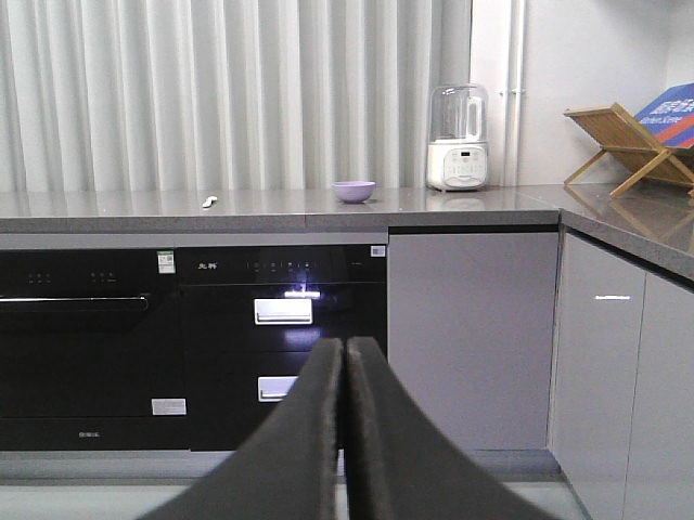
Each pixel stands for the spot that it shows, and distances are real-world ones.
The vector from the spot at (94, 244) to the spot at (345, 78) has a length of 1.07 m.
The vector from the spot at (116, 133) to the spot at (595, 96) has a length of 1.81 m.
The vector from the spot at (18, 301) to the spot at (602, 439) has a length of 1.54 m.
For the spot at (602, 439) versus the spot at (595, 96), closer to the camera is the spot at (602, 439).
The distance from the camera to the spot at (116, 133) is 2.11 m.
